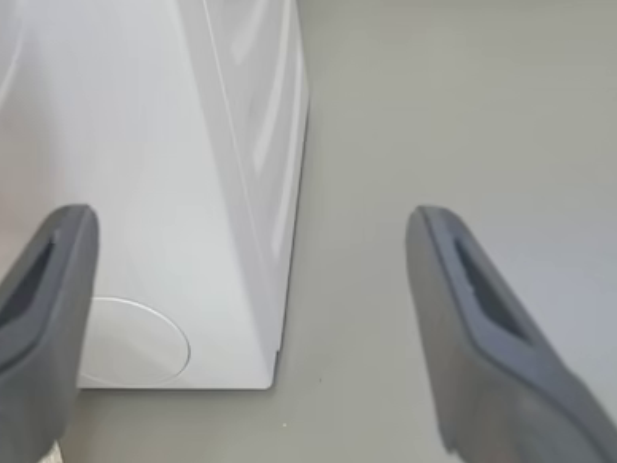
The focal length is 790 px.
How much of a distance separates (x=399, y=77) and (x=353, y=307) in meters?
0.35

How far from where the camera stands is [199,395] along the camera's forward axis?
602 millimetres

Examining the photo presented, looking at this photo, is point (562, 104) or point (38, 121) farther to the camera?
point (562, 104)

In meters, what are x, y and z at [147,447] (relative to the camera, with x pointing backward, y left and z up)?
(-0.575, 0.116, -0.153)

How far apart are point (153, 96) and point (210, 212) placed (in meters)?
0.09

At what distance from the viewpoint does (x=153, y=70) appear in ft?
1.30

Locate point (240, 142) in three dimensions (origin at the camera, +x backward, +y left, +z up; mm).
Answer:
(-496, 43, 56)

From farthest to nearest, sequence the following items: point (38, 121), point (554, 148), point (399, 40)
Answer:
point (399, 40)
point (554, 148)
point (38, 121)

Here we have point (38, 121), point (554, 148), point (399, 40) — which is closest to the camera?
point (38, 121)

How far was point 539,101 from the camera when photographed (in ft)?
2.72

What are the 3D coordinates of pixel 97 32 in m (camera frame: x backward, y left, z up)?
(-0.383, 0.109, 0.101)

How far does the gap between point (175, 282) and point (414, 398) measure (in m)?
0.19

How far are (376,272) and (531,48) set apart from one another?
0.39 metres

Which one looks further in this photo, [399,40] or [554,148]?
[399,40]

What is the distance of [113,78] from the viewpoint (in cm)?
40.2

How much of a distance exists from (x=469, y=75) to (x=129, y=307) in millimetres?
518

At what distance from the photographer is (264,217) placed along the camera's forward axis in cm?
56.3

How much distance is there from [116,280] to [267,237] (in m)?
0.12

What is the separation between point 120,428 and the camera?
0.59 metres

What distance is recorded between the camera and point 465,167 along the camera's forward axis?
2.510ft

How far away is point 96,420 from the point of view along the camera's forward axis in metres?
0.59

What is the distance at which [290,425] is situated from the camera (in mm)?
576

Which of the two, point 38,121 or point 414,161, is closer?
point 38,121
